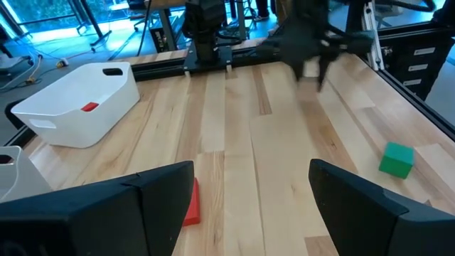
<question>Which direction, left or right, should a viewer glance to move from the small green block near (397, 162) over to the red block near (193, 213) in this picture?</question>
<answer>left</answer>
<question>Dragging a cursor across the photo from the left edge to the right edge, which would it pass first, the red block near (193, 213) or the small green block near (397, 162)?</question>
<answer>the red block</answer>
